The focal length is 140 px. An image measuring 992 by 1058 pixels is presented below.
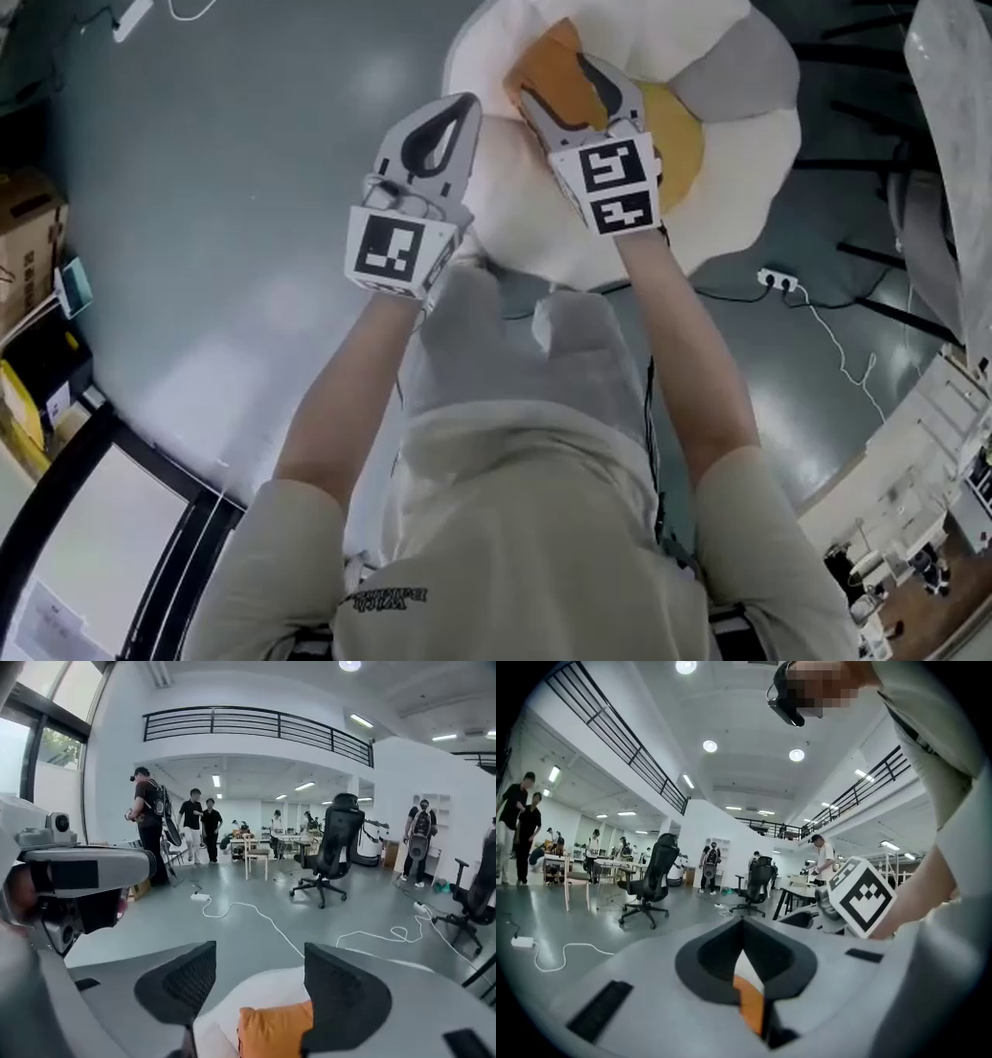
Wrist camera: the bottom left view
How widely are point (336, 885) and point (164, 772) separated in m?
4.843

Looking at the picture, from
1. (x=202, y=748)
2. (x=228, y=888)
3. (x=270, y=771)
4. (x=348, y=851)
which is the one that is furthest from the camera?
(x=270, y=771)

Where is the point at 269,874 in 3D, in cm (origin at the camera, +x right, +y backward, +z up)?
(35.5, -235.7, -24.5)

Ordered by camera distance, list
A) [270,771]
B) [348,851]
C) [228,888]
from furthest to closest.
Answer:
[270,771]
[228,888]
[348,851]

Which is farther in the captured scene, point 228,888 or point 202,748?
point 202,748

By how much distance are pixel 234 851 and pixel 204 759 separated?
7.568 ft

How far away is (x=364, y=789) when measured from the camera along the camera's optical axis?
4367 mm

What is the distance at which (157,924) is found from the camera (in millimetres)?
1165

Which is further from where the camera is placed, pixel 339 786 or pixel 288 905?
pixel 339 786

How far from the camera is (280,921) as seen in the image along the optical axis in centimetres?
118.8

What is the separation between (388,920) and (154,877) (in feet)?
10.070

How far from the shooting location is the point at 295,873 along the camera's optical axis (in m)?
2.378

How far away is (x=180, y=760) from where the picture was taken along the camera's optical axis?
2952 mm

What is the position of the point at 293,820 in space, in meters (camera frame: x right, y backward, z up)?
(1.883, -5.824, 1.652)

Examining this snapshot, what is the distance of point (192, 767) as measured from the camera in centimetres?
340.1

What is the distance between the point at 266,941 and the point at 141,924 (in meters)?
1.177

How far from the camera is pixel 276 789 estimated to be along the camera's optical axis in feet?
16.819

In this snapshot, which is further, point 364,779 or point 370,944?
point 364,779

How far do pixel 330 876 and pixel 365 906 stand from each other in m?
0.626

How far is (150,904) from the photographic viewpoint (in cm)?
151.1

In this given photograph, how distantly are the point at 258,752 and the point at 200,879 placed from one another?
2.824 meters

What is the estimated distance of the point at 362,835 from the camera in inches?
104.95

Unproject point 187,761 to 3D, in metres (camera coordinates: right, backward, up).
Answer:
(-1.454, -3.075, 2.346)
